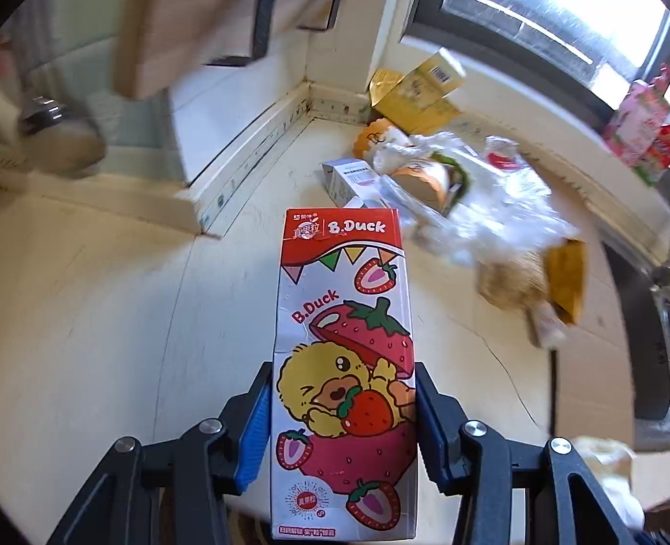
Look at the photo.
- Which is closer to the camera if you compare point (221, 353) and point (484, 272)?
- Point (221, 353)
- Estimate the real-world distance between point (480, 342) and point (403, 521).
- Approximately 177 millimetres
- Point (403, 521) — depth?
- Approximately 72 millimetres
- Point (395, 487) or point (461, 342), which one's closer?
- Point (395, 487)
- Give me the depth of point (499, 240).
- Approximately 241 millimetres
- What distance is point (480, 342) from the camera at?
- Approximately 219 millimetres
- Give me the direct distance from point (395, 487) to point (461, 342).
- Approximately 159 millimetres
